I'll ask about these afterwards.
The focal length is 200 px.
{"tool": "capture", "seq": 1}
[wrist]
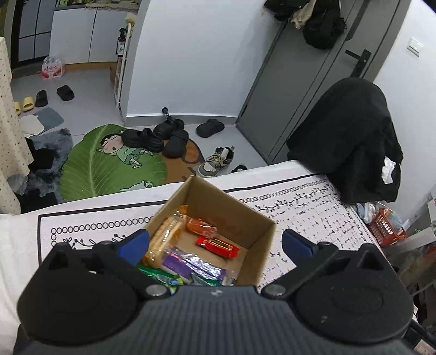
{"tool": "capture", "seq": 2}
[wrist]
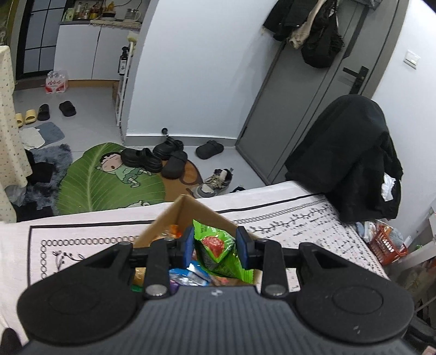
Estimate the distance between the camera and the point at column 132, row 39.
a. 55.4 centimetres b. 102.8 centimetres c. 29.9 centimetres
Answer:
b.
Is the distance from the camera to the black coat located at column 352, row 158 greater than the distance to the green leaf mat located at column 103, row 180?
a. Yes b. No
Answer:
b.
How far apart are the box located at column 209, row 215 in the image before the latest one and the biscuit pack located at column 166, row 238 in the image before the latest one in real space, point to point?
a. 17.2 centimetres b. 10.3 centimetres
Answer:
b.
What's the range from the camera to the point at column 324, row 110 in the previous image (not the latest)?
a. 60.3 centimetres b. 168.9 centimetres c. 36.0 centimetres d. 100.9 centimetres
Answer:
a.
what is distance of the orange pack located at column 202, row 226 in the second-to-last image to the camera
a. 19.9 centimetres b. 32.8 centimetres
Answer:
b.
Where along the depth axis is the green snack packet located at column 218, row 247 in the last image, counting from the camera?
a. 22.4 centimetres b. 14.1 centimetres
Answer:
b.
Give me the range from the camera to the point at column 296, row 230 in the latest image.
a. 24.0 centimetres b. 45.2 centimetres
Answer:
b.
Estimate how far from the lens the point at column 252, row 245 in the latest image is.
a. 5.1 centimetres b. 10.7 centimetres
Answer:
b.
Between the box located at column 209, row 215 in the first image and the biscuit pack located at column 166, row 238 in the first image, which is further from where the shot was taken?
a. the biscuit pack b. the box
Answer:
b.
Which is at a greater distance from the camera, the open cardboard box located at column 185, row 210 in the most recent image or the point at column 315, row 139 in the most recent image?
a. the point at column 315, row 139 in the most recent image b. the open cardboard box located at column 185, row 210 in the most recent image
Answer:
a.
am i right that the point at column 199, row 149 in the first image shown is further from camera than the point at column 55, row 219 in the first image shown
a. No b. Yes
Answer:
b.
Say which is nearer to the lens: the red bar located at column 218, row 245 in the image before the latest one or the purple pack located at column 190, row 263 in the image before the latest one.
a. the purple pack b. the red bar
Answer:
a.
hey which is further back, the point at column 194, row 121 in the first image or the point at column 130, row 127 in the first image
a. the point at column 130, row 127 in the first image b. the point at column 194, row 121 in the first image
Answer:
b.
